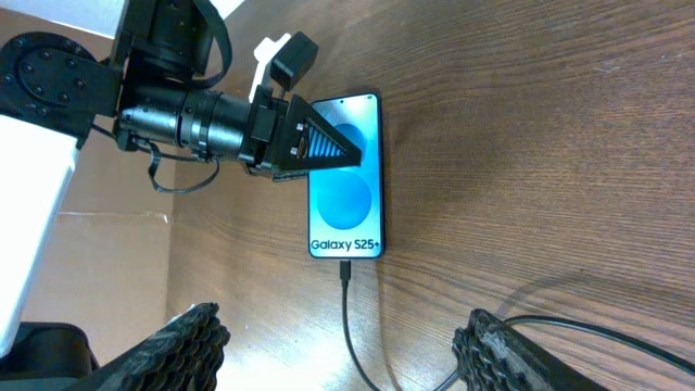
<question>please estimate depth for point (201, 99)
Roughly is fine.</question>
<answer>29 centimetres.</answer>
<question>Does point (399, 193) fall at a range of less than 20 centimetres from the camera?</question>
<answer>No.</answer>
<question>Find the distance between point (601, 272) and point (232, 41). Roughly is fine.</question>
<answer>Just about 67 centimetres.</answer>
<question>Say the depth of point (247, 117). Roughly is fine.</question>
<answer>Close to 29 centimetres.</answer>
